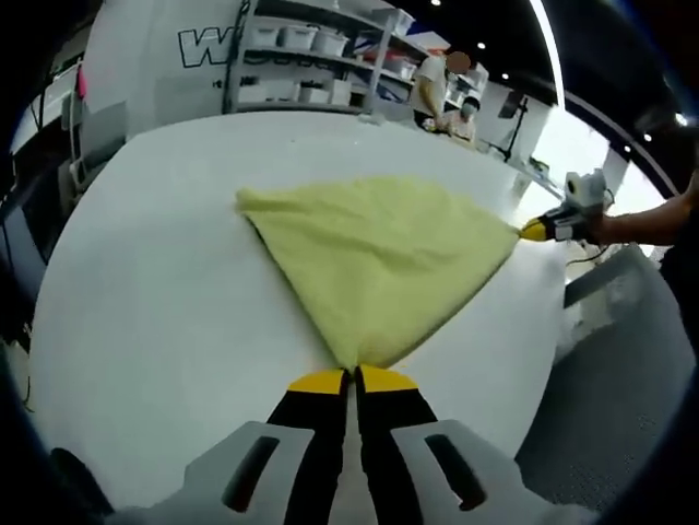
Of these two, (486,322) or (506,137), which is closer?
(486,322)

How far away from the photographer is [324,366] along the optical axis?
12.8 centimetres

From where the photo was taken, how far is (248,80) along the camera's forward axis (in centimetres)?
173.4

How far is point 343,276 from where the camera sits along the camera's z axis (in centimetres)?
17.2

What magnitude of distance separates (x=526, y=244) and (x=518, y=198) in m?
0.392

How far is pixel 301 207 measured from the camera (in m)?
0.238

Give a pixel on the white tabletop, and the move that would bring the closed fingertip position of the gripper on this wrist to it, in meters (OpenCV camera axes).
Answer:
(164, 284), offset (-0.146, -0.033, 0.013)

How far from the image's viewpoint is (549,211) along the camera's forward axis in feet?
1.001

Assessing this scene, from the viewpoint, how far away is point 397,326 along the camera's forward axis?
14.9 cm

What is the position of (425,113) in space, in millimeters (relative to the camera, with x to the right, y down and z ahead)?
(535, -1116, 1420)

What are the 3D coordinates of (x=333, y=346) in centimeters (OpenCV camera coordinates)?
(-1.2, 5.0, 13.3)

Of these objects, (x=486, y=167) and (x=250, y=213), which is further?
(x=486, y=167)

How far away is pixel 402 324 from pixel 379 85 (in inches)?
148.34

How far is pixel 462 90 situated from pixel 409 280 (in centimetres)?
492.7

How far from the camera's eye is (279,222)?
0.215 metres

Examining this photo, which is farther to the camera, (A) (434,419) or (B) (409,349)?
(B) (409,349)

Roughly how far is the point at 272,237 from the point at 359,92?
316.3cm

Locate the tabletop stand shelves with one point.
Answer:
(317, 55)

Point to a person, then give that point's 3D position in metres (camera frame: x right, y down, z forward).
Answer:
(431, 88), at (0.593, -1.324, 1.324)

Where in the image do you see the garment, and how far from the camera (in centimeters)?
(377, 257), 19.3 centimeters

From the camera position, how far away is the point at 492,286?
8.72 inches
